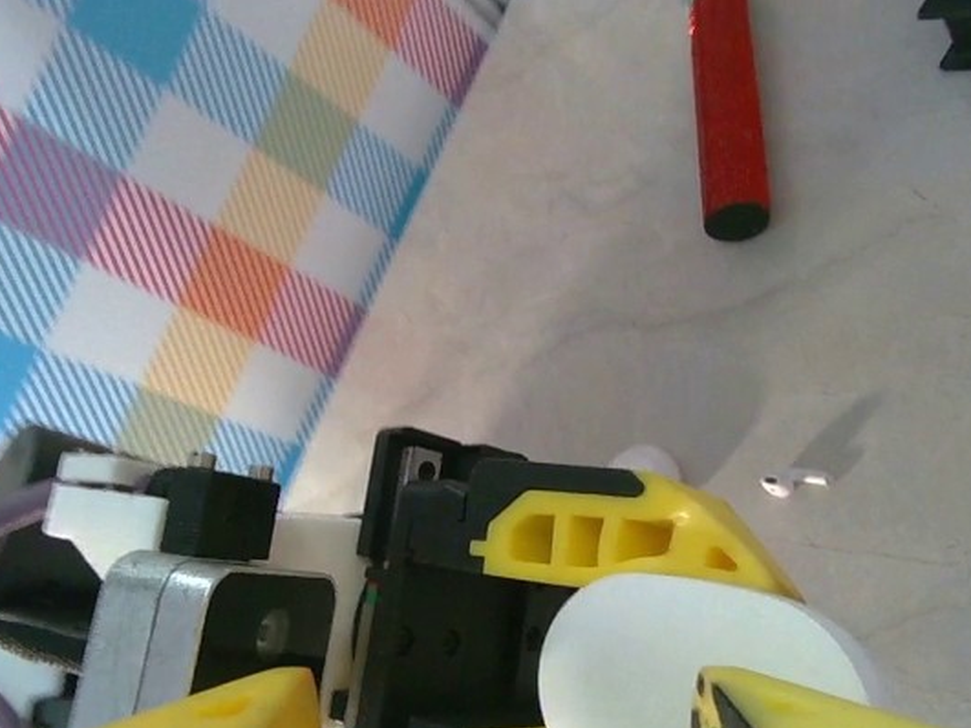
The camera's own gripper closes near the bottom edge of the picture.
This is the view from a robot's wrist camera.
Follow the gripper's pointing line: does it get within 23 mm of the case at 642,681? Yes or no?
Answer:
No.
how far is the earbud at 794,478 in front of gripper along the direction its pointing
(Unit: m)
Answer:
0.252 m forward.
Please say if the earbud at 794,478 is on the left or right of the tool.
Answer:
Right, I think.
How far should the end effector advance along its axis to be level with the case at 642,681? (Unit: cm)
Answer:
2.7 cm ahead.
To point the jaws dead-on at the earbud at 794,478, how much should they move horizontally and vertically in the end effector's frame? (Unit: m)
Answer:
Move 0.152 m right and 0.110 m down.
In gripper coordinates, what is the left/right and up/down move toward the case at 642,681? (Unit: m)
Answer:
Shift 0.025 m right and 0.023 m down.
